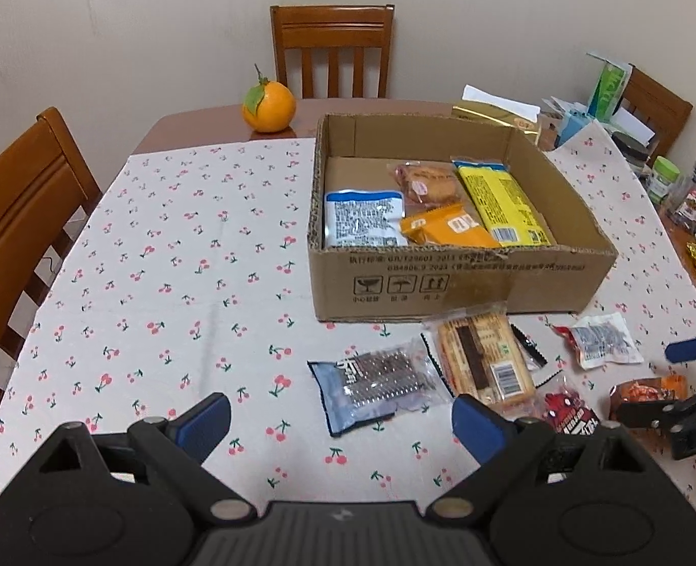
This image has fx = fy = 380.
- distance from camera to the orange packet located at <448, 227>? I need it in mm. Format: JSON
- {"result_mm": 314}
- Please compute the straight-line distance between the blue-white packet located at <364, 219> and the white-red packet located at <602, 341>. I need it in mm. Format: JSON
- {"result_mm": 240}
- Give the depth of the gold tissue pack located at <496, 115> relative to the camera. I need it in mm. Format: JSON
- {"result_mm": 478}
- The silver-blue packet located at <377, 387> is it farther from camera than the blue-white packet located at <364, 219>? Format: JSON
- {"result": false}
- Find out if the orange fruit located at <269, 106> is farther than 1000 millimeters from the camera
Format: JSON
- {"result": false}
